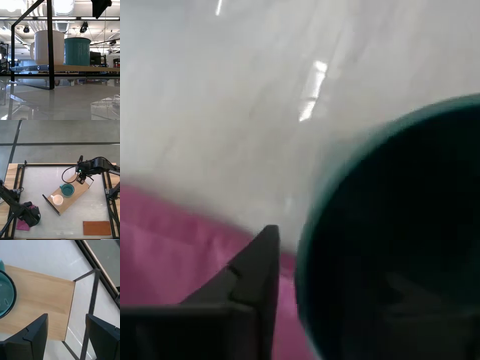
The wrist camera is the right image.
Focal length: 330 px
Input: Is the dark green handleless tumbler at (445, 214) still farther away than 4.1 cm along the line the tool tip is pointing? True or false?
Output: False
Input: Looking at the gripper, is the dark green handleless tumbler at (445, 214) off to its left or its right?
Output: The dark green handleless tumbler at (445, 214)? right.
